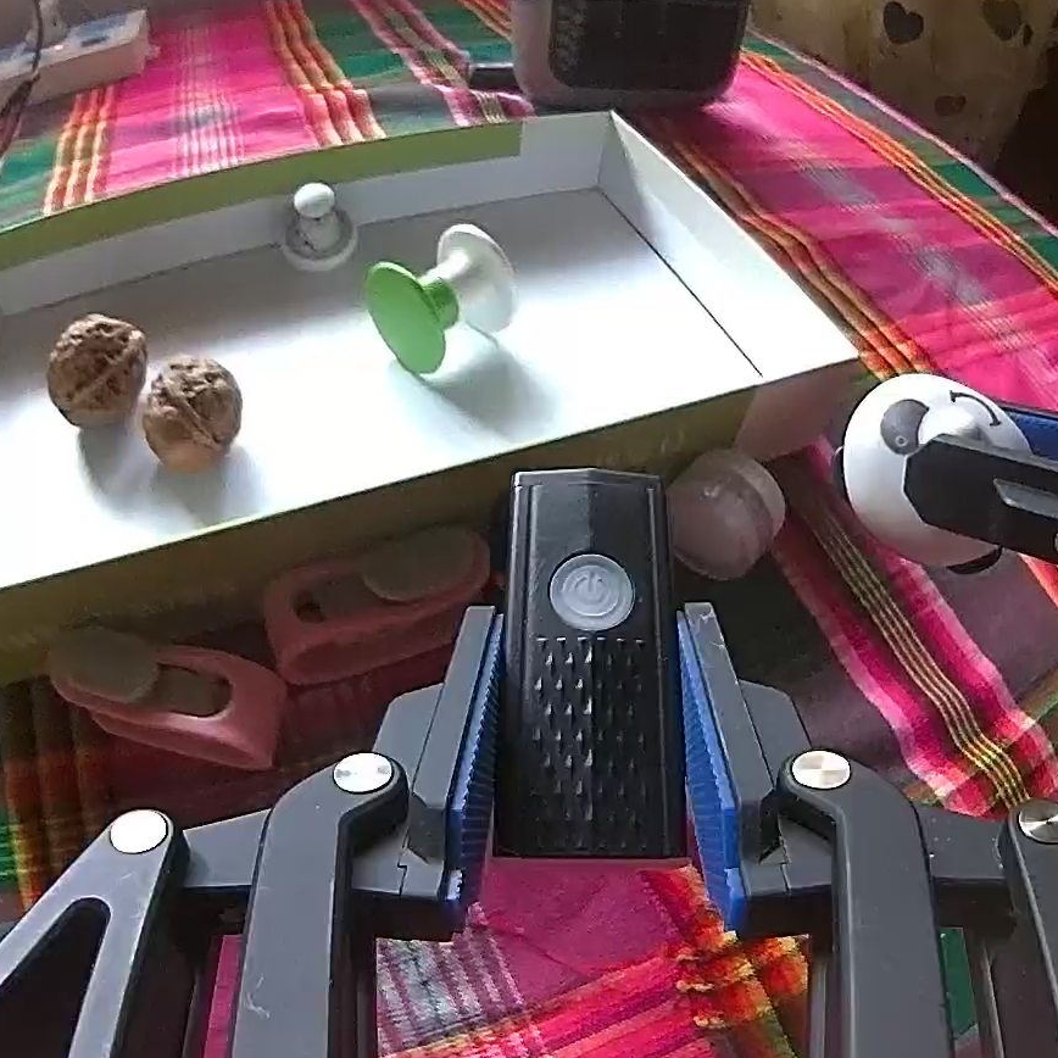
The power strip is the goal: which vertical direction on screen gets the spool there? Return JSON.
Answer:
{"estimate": "up"}
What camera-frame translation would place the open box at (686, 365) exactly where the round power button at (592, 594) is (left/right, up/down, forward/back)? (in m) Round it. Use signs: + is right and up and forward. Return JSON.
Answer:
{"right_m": -0.03, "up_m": -0.05, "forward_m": -0.11}
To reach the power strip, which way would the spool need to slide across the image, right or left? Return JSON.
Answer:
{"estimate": "left"}
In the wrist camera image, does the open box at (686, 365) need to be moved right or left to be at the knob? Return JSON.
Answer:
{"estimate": "left"}
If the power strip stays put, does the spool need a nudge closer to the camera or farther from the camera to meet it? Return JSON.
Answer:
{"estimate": "farther"}
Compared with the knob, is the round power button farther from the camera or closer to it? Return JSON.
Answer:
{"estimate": "closer"}
